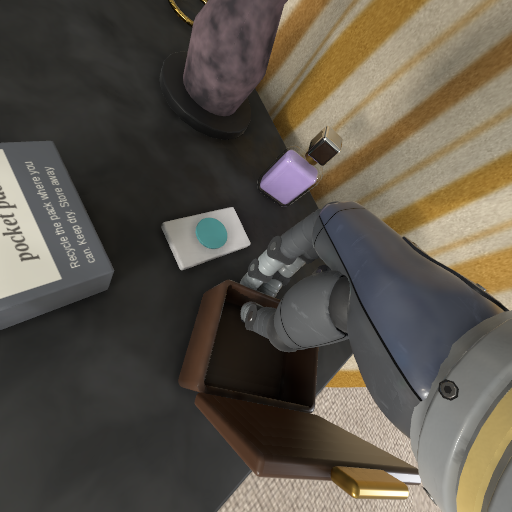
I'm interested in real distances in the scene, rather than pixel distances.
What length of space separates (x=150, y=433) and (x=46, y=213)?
0.139 meters

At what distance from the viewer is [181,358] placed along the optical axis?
180 mm

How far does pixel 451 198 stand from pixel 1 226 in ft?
1.261

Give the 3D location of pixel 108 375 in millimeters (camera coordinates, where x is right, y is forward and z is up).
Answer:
(-89, 155, -72)

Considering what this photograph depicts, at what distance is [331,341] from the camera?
10.4 centimetres

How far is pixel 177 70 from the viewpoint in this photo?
25.1cm

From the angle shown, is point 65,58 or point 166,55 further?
point 166,55

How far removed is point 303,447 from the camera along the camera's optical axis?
100 mm

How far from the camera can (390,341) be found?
0.070 m

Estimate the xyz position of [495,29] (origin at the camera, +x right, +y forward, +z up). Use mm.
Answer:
(232, 248, 220)

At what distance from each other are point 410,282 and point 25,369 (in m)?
0.187

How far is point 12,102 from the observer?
0.175 m

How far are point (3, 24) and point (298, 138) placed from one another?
307 mm

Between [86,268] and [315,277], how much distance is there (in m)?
0.111

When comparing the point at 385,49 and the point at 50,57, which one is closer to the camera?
the point at 50,57

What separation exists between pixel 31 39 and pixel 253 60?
171mm

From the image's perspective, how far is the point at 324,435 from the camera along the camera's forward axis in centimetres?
12.7

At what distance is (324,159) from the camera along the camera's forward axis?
0.218 metres

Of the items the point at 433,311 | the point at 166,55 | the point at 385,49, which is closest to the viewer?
the point at 433,311

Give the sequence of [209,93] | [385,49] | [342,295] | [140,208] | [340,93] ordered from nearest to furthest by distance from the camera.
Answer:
[342,295] < [140,208] < [209,93] < [385,49] < [340,93]

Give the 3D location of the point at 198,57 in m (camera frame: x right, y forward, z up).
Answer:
(-0.049, 0.217, 0.168)

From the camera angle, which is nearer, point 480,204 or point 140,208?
point 140,208

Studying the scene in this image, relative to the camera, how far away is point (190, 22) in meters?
0.297
